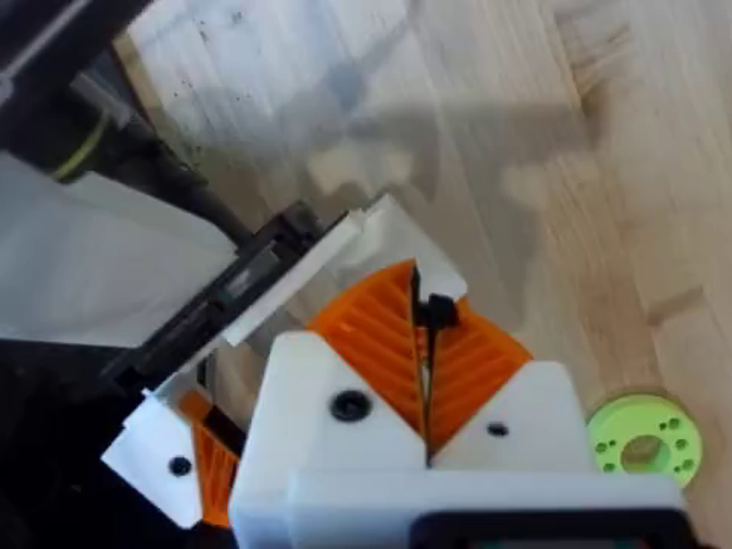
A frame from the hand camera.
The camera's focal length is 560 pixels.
| point [641, 243] distance from lens | 39.1 centimetres |
| point [427, 252] z-depth | 23.8 centimetres |
| measured depth of point [455, 199] | 39.8 centimetres |
| point [426, 87] camera range | 38.1 centimetres |
| point [253, 101] distance from lens | 39.8 centimetres |
| camera range to point [593, 31] | 36.0 centimetres |
